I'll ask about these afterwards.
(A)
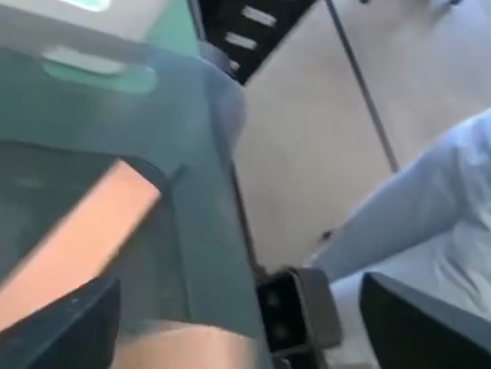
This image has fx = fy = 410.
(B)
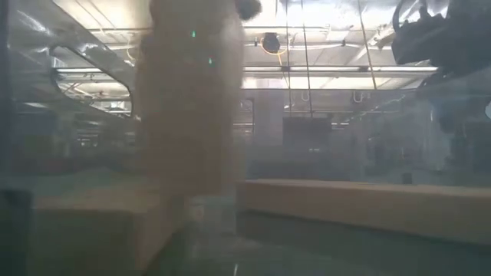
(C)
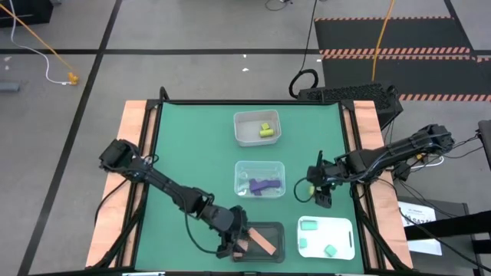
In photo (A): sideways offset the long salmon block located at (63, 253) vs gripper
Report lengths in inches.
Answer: 3.1 to the left
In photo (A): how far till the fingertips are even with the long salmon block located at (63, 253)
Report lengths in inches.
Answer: 3.5
